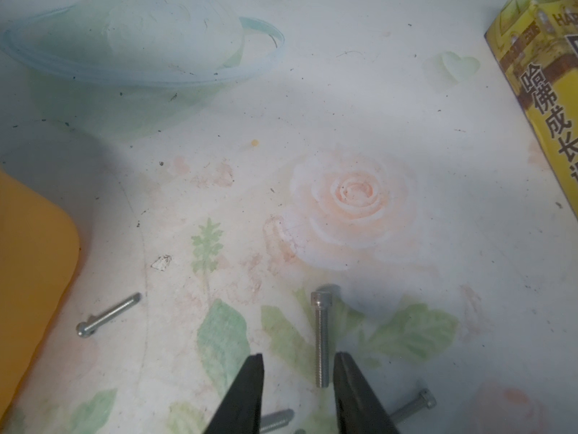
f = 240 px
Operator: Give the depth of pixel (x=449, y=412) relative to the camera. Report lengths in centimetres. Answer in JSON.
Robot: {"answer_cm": 13.1}
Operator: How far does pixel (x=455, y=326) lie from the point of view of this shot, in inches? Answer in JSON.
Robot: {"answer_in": 5.8}
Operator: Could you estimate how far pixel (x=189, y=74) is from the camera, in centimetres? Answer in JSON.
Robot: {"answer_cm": 22.8}
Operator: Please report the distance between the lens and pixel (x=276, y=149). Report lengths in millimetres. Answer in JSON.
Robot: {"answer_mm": 196}
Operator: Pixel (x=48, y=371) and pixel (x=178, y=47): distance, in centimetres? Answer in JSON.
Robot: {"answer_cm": 26.0}
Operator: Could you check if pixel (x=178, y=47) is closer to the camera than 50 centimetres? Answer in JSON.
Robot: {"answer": true}
